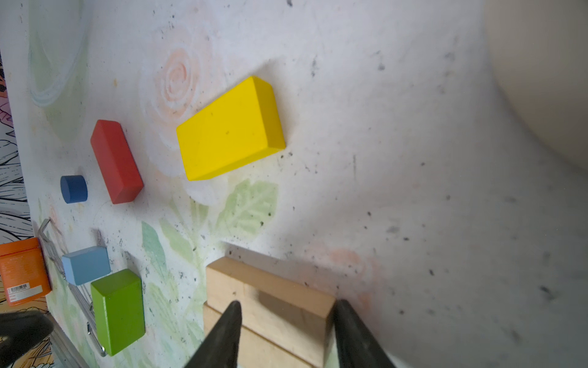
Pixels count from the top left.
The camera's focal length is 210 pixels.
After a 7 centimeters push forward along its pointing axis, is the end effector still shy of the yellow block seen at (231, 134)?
No.
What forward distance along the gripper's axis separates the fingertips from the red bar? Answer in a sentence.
The remaining forward travel before the fingers are even with the red bar is 9 centimeters.
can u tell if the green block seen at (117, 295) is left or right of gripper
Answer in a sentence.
Compared with the jaws, the green block seen at (117, 295) is off to the left.
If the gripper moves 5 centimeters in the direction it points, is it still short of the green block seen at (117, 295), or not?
Yes.
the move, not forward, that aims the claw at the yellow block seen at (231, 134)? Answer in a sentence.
Along its own axes, the gripper should go toward the yellow block seen at (231, 134) by 3 centimeters left and 7 centimeters up.
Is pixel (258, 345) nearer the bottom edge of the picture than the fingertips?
Yes.
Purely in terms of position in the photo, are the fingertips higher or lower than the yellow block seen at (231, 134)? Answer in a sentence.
In the photo, the fingertips appear lower than the yellow block seen at (231, 134).
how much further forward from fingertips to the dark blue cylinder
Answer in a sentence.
Projected onto the approach axis, the distance from the fingertips to the dark blue cylinder comes to 15 centimeters.
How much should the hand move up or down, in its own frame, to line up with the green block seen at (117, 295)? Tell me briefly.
It's 7 centimeters down.
